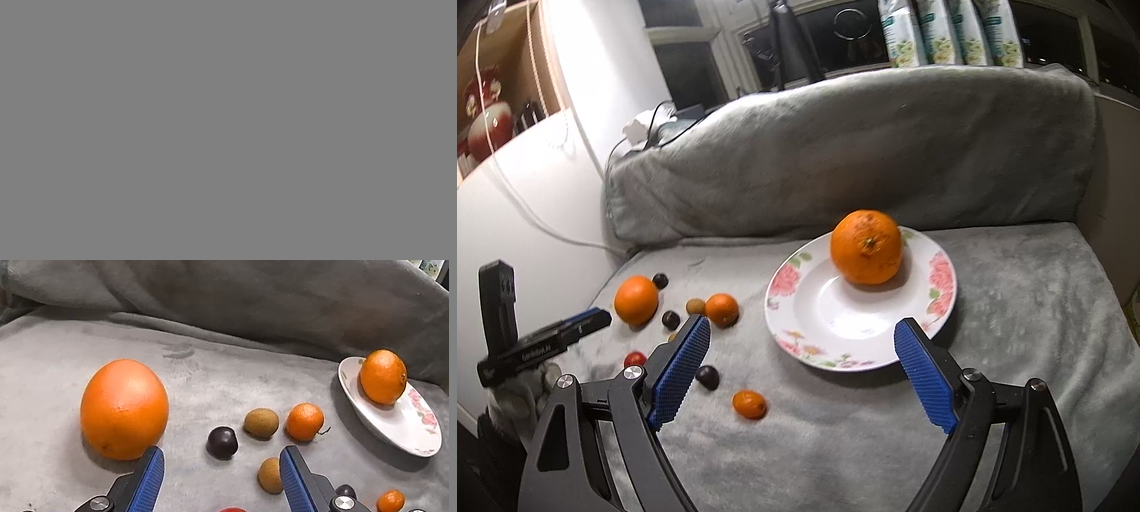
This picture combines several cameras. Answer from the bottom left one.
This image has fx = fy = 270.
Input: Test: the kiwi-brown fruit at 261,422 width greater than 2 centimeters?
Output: Yes.
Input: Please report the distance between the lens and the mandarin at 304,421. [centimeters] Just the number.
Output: 22.8
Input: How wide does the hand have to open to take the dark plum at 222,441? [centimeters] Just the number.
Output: 2.5
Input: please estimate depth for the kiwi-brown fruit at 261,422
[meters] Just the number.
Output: 0.224
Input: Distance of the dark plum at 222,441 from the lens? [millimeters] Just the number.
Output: 202
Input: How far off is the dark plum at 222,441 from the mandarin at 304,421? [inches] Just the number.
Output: 3.1
